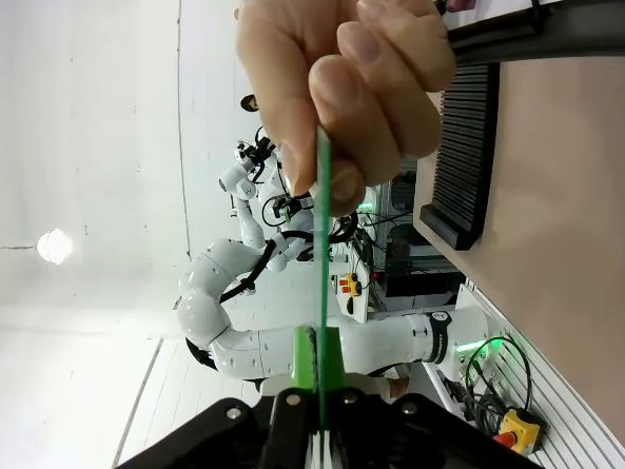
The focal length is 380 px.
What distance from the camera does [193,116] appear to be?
479.3 centimetres

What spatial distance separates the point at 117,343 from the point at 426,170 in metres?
4.13

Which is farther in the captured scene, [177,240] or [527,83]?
[177,240]

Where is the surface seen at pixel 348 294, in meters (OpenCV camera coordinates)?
(0.220, 0.367, 2.301)

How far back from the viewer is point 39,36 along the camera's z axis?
149.69 inches

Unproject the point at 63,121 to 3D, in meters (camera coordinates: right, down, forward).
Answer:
(-3.477, -1.611, 4.365)

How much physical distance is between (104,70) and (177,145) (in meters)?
1.53

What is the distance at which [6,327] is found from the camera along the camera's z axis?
3.73 metres

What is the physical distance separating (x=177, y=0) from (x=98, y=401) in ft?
15.90

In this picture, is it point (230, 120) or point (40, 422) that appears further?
point (230, 120)

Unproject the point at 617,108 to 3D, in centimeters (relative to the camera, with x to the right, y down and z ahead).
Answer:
(33.1, -14.0, 30.0)

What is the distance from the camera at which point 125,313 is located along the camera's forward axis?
172.19 inches

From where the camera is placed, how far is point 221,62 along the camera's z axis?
15.087 feet

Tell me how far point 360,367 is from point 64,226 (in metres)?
5.62

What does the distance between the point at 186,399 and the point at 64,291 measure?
9.617ft

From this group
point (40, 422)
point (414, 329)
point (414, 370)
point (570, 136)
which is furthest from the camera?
point (40, 422)

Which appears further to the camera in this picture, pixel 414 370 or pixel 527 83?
pixel 414 370

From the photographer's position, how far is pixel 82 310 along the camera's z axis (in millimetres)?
4315

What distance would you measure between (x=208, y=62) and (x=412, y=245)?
387.1 centimetres

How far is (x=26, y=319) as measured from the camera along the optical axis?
154.67 inches

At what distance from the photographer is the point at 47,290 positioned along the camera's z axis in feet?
15.22

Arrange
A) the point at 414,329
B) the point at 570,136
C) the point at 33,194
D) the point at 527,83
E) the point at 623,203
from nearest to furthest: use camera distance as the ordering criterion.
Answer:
the point at 623,203, the point at 570,136, the point at 527,83, the point at 414,329, the point at 33,194

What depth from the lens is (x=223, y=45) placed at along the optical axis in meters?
4.51
